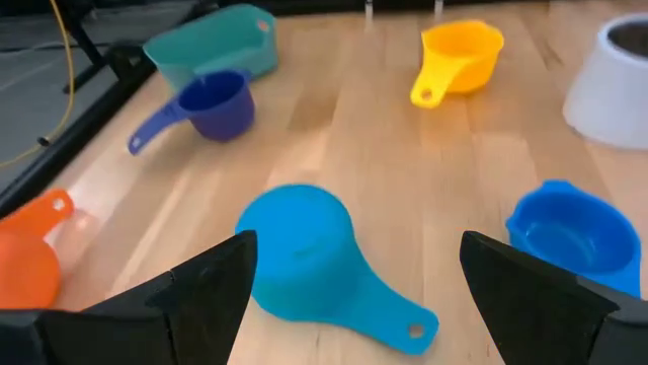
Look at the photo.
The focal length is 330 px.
Question: Which way and how far, on each of its three axes, should the hand travel to reach the yellow measuring cup @ x=462, y=44?
Answer: Estimate: 0.140 m right, 0.080 m up and 0.302 m forward.

Question: In the left-right direction, how far is the dark blue cup @ x=228, y=122 from the fingers?
Answer: It's 0.113 m left.

Question: To aim straight at the dark blue cup @ x=228, y=122, how far up or down in the gripper frame should the gripper travel?
Answer: Should be 0.002 m up.

Question: tcp to the dark blue cup @ x=228, y=122 along the approach axis, how far
Answer: Close to 0.243 m.

